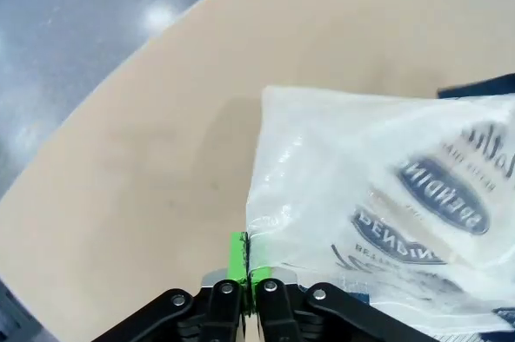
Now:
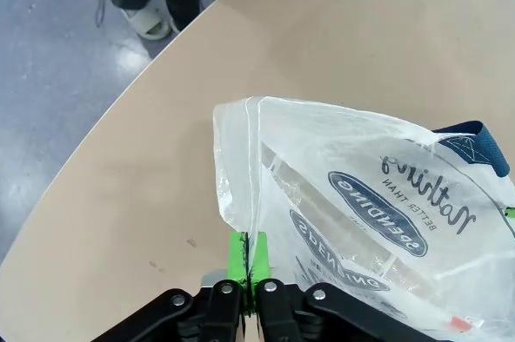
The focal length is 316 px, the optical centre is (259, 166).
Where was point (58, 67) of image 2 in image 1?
[86, 14]
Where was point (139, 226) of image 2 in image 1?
[163, 164]
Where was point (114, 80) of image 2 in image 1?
[141, 33]
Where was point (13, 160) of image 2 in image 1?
[27, 102]
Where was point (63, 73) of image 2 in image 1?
[90, 21]
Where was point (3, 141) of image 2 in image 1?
[20, 82]
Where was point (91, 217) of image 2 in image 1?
[113, 150]
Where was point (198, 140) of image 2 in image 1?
[238, 84]
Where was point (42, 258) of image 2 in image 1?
[52, 189]
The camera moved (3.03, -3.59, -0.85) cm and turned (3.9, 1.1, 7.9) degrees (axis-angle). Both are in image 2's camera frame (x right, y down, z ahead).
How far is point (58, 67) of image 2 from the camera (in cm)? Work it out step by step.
Same point in image 1: (86, 14)
Lens distortion: too large to triangulate
Estimated depth ≈ 116.4 cm
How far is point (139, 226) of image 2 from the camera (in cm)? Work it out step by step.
Same point in image 1: (163, 164)
Lens distortion: too large to triangulate
Estimated depth ≈ 37.3 cm
